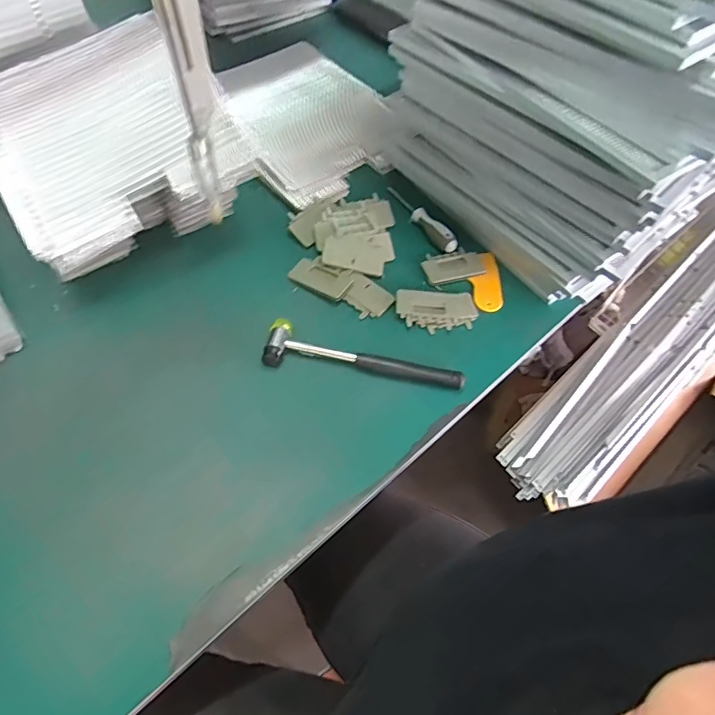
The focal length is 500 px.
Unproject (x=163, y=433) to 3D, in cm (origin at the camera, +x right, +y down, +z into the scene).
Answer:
(-27.2, 10.7, 69.6)

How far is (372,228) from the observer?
711 mm

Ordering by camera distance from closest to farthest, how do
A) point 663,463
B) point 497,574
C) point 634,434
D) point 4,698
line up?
point 497,574, point 4,698, point 634,434, point 663,463

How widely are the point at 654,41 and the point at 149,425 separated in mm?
694

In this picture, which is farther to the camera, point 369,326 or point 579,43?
point 369,326

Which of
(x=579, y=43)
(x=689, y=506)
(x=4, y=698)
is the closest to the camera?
(x=689, y=506)

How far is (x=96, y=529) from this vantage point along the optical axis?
65.5 cm

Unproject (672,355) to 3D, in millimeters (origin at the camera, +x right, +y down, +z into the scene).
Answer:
(544, -4, 856)

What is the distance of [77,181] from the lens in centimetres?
55.3

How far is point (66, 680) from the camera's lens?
0.583m

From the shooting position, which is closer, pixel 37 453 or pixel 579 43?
pixel 579 43

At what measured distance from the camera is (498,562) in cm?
32.2

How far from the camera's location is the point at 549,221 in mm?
581

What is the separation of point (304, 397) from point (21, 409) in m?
0.359

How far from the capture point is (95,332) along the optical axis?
666 mm

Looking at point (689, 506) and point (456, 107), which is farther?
point (456, 107)

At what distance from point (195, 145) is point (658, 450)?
1.107 meters

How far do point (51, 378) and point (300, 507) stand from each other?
37.3cm

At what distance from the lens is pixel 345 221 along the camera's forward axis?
2.347 ft

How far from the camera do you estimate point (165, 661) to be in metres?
0.635

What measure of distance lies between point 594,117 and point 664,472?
0.860 meters

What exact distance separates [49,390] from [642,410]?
87.9 cm

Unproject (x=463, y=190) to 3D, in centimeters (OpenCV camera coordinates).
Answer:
(14.1, -22.1, 65.7)
